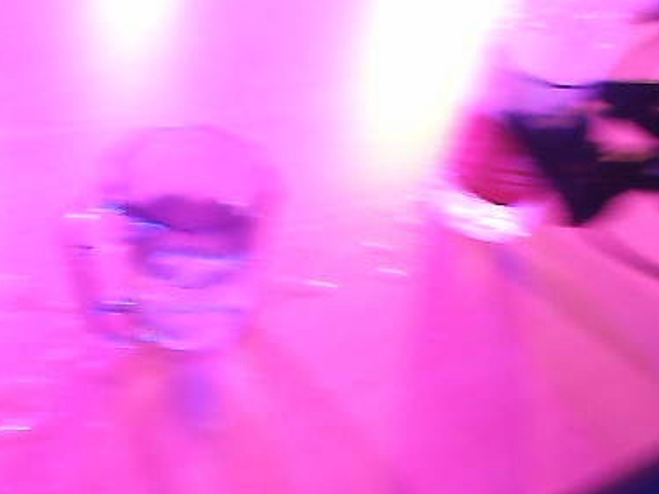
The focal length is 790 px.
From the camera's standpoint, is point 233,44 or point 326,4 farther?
point 326,4

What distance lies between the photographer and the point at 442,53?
2.379 ft

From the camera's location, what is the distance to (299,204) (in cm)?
54.3

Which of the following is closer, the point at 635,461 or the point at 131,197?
the point at 131,197

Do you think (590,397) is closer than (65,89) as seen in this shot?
Yes

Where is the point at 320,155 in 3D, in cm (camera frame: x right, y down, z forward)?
(-0.7, -6.8, 58.6)

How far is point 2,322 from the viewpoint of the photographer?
0.427 meters

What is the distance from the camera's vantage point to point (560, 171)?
1.514ft

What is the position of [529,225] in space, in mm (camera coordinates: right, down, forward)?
(140, -15, 566)

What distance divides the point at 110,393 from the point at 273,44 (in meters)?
0.379

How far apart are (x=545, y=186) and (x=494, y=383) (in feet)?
0.399

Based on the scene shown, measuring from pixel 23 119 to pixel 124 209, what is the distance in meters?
0.232

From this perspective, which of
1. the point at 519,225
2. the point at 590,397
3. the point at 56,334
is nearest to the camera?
the point at 56,334

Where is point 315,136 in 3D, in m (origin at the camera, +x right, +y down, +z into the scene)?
(-0.011, -0.084, 0.601)

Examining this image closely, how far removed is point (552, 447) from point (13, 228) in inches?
13.43

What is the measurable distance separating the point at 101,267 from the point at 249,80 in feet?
0.789

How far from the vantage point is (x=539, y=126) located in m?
0.473

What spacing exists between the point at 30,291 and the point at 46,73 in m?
0.221

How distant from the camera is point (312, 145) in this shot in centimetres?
59.3

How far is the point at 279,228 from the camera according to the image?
0.522m

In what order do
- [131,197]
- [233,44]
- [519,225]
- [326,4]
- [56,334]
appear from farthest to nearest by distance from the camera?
[326,4] → [233,44] → [519,225] → [56,334] → [131,197]

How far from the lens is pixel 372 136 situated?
2.016 feet

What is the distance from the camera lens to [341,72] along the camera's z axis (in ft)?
2.208
